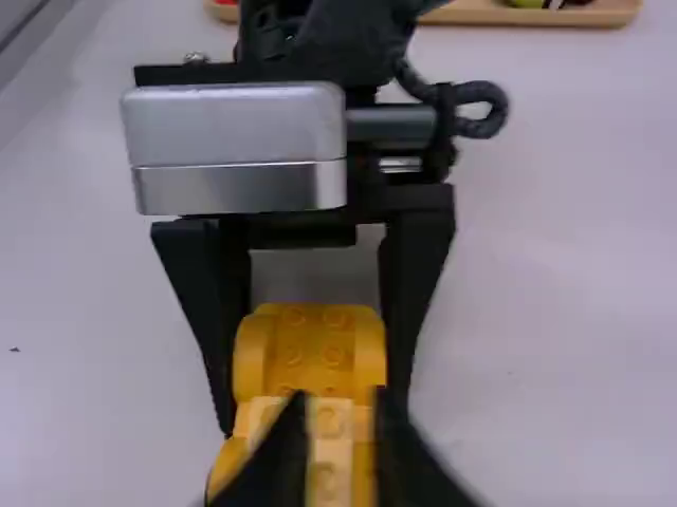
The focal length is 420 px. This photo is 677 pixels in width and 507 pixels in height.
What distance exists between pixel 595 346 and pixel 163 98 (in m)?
0.19

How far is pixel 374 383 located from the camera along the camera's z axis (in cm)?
14.6

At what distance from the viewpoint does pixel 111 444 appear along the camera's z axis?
6.33 inches

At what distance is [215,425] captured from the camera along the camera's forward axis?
16.5cm

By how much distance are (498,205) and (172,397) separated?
192mm

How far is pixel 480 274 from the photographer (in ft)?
0.68

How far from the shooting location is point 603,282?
0.668 feet

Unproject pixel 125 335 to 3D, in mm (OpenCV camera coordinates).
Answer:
(-97, 35, 187)

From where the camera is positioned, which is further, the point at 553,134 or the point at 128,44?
the point at 128,44

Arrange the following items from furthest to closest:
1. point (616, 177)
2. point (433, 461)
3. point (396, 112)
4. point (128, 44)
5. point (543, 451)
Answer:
point (128, 44), point (616, 177), point (543, 451), point (396, 112), point (433, 461)

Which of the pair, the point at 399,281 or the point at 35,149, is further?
the point at 35,149

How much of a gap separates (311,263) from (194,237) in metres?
0.08

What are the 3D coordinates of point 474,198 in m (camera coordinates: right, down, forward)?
(0.077, -0.035, 0.236)

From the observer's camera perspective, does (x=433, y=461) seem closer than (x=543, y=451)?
Yes

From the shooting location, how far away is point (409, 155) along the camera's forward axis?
14.2 centimetres

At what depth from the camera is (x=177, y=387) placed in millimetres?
174

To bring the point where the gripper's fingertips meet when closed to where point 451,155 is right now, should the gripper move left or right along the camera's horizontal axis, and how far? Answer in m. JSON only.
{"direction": "right", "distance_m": 0.038}

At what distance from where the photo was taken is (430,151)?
14.1cm

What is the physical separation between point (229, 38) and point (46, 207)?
0.658 ft

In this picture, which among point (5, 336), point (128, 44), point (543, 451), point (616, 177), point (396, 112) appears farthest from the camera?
point (128, 44)

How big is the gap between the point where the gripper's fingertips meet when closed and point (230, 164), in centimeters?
6.4

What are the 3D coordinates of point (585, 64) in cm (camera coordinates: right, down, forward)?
(19.0, -15.0, 31.7)

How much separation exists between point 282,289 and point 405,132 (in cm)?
10.0

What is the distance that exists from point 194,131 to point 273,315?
0.08m

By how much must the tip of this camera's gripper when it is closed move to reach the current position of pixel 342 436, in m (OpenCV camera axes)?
(0.000, 0.008, 0.005)

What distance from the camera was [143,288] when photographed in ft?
0.66

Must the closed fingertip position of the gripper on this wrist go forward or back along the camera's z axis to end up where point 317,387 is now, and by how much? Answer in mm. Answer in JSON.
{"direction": "forward", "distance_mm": 55}
